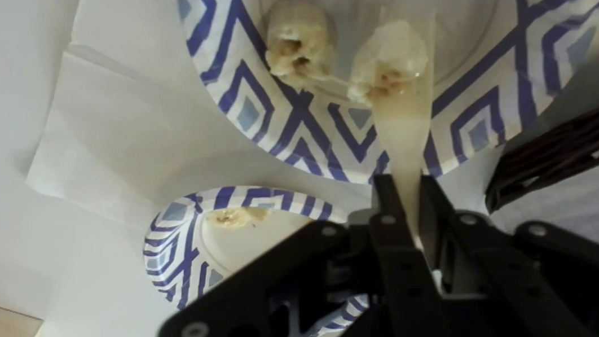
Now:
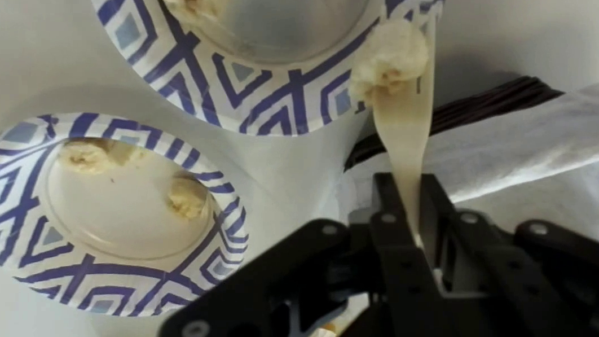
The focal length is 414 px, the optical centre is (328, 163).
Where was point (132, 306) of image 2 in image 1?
hidden
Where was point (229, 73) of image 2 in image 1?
[347, 122]
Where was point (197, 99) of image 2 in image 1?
[321, 160]
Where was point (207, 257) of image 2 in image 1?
hidden
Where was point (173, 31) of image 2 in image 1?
[287, 96]
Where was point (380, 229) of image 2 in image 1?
on the gripper
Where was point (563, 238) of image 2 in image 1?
on the gripper
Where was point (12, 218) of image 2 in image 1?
[181, 272]
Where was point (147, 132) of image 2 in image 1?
[281, 197]
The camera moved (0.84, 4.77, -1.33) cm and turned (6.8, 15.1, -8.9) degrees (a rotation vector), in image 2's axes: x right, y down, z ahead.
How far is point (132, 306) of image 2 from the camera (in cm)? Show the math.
Match in image 1: hidden, so can't triangulate
Depth ≈ 27.4 cm
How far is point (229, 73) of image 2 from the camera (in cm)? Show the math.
Match in image 1: (347, 122)
Lens distortion: small
With the camera's turn undone = (347, 122) rotated by (-6.8, -15.1, 8.9) degrees = (239, 166)
Disparity in y = 166 − 73 = 93 px
Pixels from centre = 166 − 163 = 3 px
Depth = (focal length × move down − pixels from centre × move ahead) / disparity = (414 × 4.77 − 3 × (-1.33)) / 93 = (1974.78 − (-3.99)) / 93 = 1978.77 / 93 = 21.3 cm
